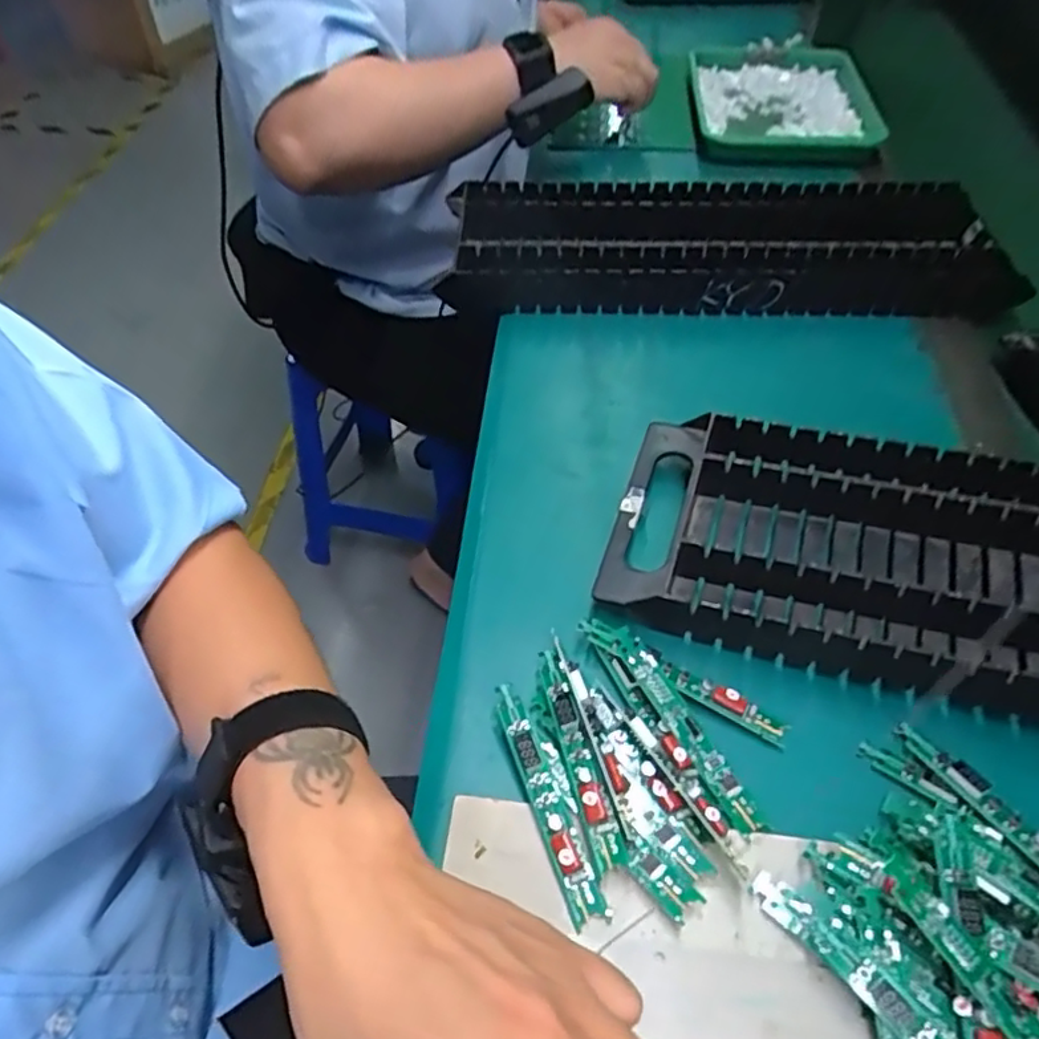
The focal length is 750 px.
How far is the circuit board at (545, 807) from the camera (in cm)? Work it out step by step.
Opposite edges: (507, 686), (596, 918)
Actual size: about 10.9 cm
Apparent size = sqrt((596 - 507)^2 + (918 - 686)^2) = 248 px
Depth = focal length * actual size / apparent size = 750 * 10.9 / 248 = 33.0 cm
